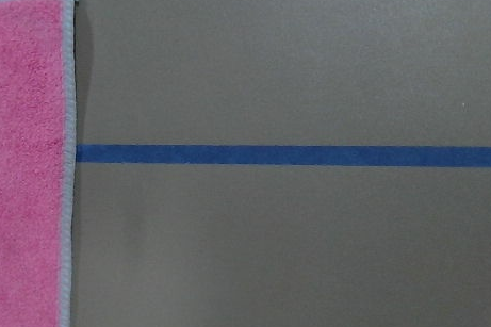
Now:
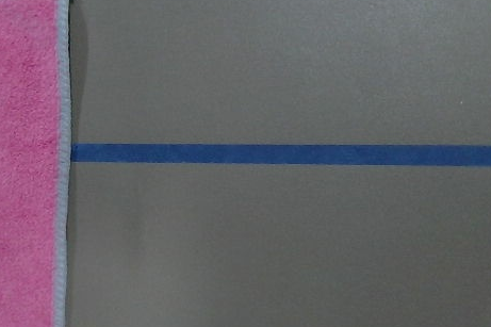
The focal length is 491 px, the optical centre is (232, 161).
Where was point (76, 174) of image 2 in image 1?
[81, 174]
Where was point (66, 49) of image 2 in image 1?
[71, 51]
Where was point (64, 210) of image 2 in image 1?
[69, 210]
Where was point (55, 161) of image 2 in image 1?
[61, 162]
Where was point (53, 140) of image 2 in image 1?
[59, 141]
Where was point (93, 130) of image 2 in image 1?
[98, 131]
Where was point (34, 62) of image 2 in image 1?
[40, 64]
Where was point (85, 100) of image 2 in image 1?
[90, 101]
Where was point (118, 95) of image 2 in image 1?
[123, 96]
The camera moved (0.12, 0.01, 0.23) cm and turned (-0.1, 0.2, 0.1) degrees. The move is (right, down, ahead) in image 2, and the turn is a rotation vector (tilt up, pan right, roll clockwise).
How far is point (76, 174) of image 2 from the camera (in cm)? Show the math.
Same point in image 1: (81, 174)
Lens distortion: small
Without the rotation = (81, 174) rotated by (0.1, -0.2, -0.1) degrees = (79, 173)
Disparity in x = 79 - 76 = 3 px, too small to triangulate
Depth ≈ 26.5 cm
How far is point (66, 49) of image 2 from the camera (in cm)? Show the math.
Same point in image 1: (71, 51)
Lens distortion: small
Without the rotation = (71, 51) rotated by (0.1, -0.2, -0.1) degrees = (69, 50)
Disparity in x = 69 - 66 = 3 px, too small to triangulate
Depth ≈ 27.3 cm
